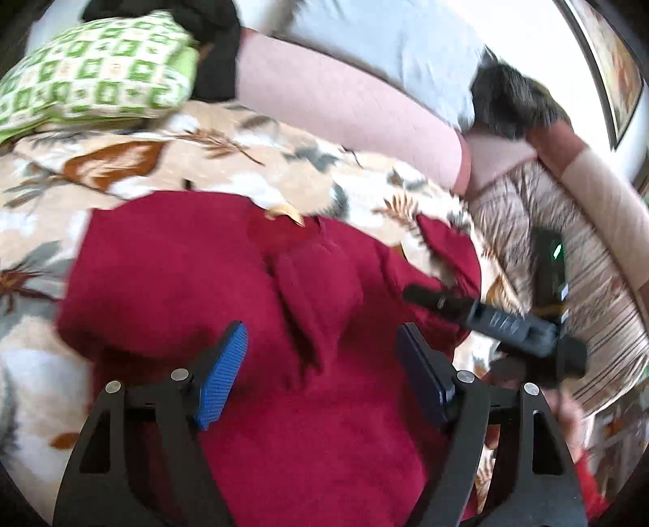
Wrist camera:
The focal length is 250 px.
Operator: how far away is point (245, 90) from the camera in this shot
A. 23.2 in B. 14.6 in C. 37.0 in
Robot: B.
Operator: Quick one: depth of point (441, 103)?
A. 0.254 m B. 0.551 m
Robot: B.
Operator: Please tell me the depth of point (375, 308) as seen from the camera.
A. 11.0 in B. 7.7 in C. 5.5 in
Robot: A.
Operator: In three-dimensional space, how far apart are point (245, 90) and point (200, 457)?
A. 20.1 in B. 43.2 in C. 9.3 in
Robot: A.
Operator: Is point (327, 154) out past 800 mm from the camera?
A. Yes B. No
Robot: B.
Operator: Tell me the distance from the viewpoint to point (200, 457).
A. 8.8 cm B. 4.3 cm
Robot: B.
